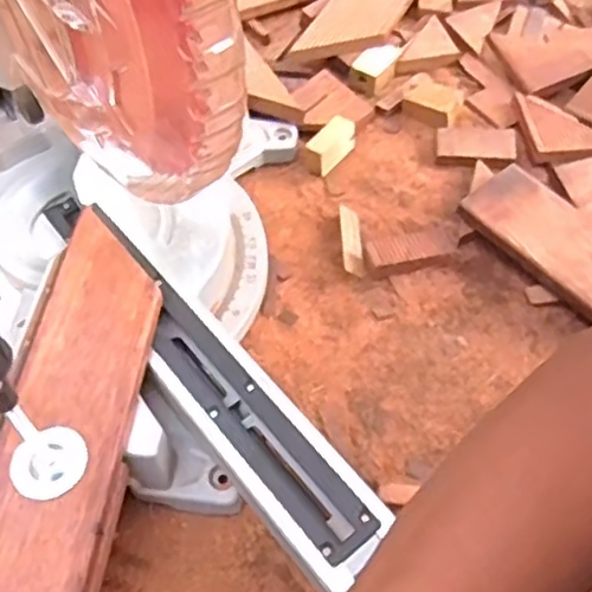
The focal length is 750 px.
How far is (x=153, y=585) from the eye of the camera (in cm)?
57.8

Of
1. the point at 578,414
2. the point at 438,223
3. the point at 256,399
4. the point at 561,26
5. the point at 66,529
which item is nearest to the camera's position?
the point at 578,414

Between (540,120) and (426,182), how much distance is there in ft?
0.49

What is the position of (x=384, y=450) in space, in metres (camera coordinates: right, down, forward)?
(0.075, 0.130, 0.641)

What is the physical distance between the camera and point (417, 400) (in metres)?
0.67

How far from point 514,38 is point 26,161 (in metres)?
0.60

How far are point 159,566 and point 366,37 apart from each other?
0.63 m

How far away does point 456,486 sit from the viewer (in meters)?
0.29

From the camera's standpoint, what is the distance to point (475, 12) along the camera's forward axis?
939mm

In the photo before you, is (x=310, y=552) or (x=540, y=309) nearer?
(x=310, y=552)

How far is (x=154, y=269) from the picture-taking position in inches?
25.42

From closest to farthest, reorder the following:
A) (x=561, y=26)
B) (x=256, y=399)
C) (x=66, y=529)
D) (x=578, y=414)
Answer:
1. (x=578, y=414)
2. (x=66, y=529)
3. (x=256, y=399)
4. (x=561, y=26)

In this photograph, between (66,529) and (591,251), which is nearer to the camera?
(66,529)

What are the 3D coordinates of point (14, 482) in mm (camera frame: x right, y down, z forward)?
(-191, 126, 519)

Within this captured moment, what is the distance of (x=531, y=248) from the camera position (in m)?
0.72

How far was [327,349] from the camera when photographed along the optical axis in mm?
689

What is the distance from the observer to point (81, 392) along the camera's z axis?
0.56 m

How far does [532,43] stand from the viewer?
903mm

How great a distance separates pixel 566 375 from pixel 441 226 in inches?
20.04

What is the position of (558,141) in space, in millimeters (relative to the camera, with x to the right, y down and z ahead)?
(284, -167, 801)

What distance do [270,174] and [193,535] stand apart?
0.39 metres

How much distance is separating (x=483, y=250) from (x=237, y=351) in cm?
29.0

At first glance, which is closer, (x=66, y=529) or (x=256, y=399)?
(x=66, y=529)
